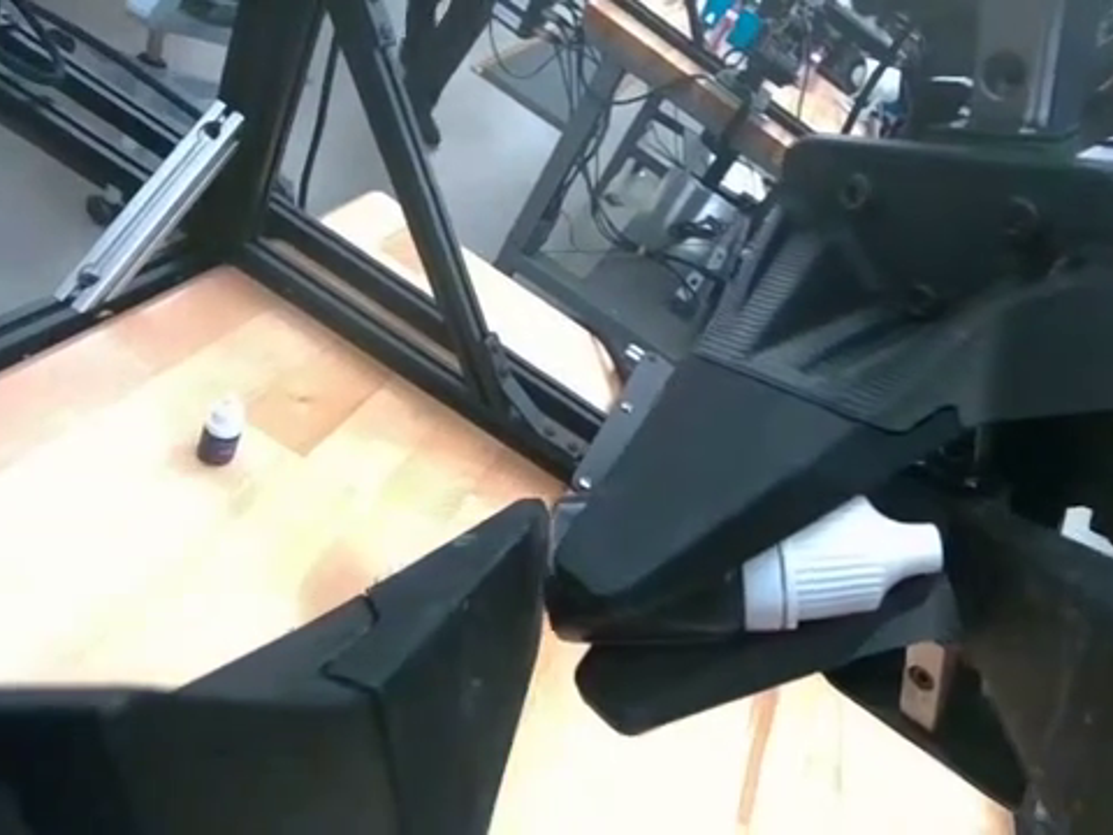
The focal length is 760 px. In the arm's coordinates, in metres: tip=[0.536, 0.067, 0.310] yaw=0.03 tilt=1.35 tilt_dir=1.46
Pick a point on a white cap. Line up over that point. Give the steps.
White cap: pixel (821, 578)
Going straight down, the gripper lands at: (737, 544)
Error right in the picture ≈ 0.002 m
Error up in the picture ≈ -0.016 m
Picture right, in the arm's axes = (cos(yaw), sin(yaw)) = (cos(0.03), sin(0.03)) = (1.000, 0.030)
Picture up, in the arm's axes = (-sin(yaw), cos(yaw)) = (-0.030, 1.000)
Move = error right × picture right + error up × picture up = 0.002 × (1.000, 0.030) + (-0.016) × (-0.030, 1.000) = (0.002, -0.016) m
New position = tip + move = (0.536, 0.067) + (0.002, -0.016) = (0.538, 0.051) m
Distance to move = √(0.002² + (-0.016)²) = 0.016 m
Already lined up (within 0.02 m)? 0.016 < 0.02, so yes
